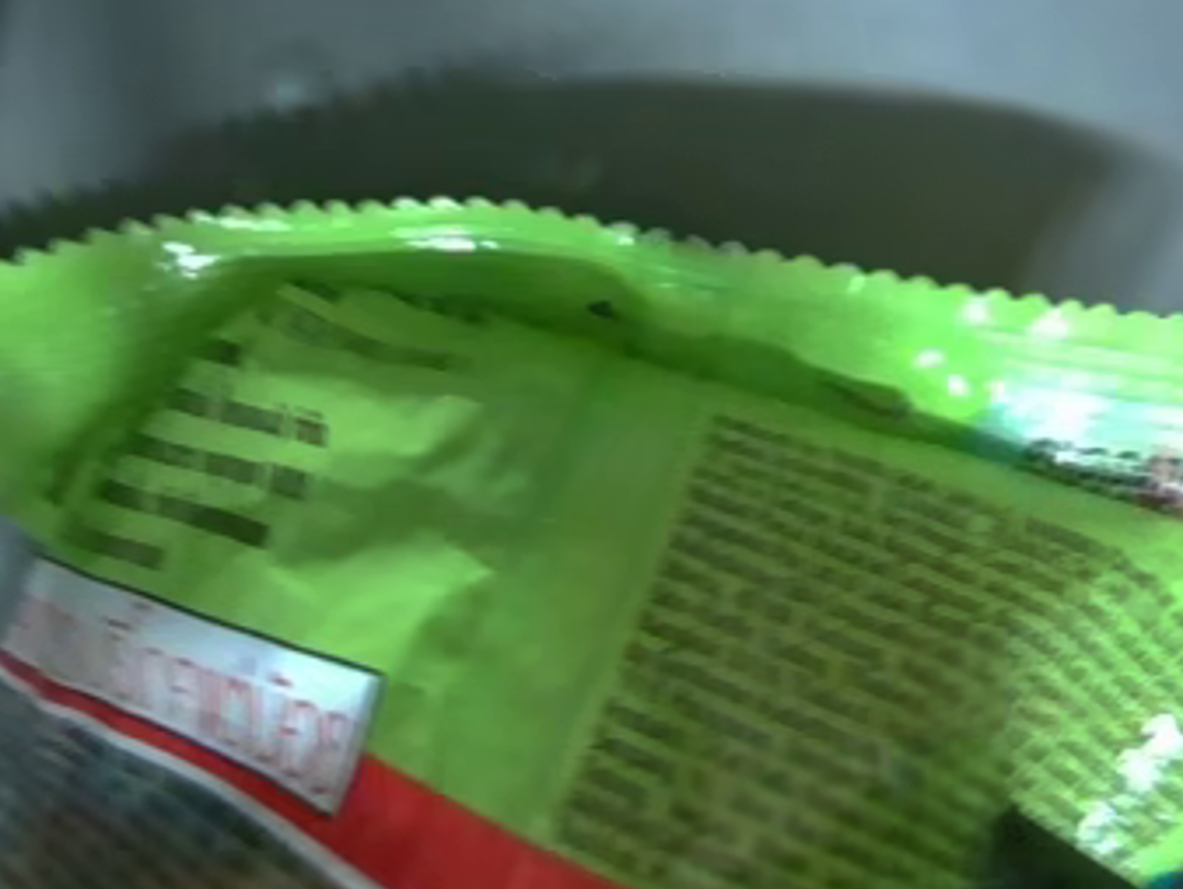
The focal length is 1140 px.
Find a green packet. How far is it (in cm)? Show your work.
Location: (743, 635)
Edge pixels: (587, 866), (685, 247)
Apparent size = sqrt((685 - 587)^2 + (866 - 247)^2) = 627 px
Physical size ≈ 5.0 cm
Distance from the camera = focal length * physical size / apparent size = 1140 * 5.0 / 627 = 9.1 cm
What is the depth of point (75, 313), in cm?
10.2
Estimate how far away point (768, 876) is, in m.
0.08
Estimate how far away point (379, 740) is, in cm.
8.8
